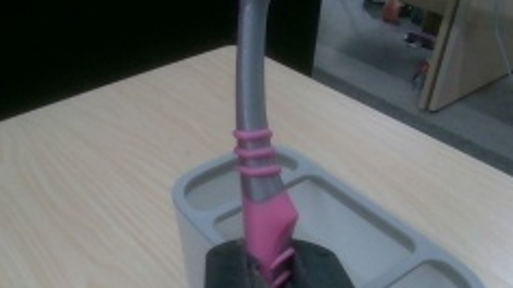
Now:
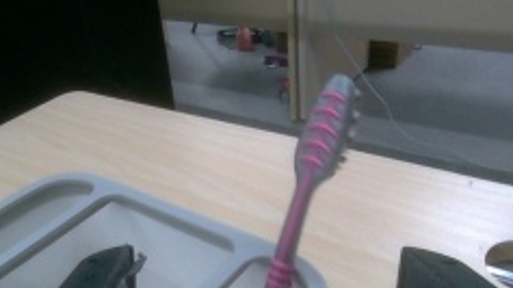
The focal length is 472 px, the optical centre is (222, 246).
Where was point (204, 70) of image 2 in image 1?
[341, 34]
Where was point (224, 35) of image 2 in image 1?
[371, 1]
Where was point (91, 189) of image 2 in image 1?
[296, 166]
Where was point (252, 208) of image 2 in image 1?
[390, 202]
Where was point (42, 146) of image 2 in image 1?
[205, 94]
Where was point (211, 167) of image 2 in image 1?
[358, 153]
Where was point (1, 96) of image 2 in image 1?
[156, 27]
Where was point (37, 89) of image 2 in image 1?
[188, 27]
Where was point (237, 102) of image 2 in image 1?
[366, 76]
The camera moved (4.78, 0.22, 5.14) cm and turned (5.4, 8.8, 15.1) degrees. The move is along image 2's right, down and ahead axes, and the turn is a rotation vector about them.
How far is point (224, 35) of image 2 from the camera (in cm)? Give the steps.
Same point in image 1: (371, 1)
Lens distortion: small
With the camera's turn undone = (371, 1) rotated by (-5.4, -8.8, -15.1) degrees = (233, 41)
Disparity in x = 233 - 224 = 9 px, too small to triangulate
Depth ~ 242.1 cm
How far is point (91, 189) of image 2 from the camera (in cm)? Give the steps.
Same point in image 1: (296, 166)
Lens distortion: small
With the camera's turn undone = (296, 166) rotated by (-5.4, -8.8, -15.1) degrees = (206, 205)
Disparity in x = 206 - 91 = 115 px
Pixels from centre = 206 - 222 = -16 px
Depth = (focal length * move right - pixels from centre * move ahead) / disparity = (472 * 4.78 - (-16) * 5.14) / 115 = (2256.16 - (-82.24)) / 115 = 2338.4 / 115 = 20.3 cm
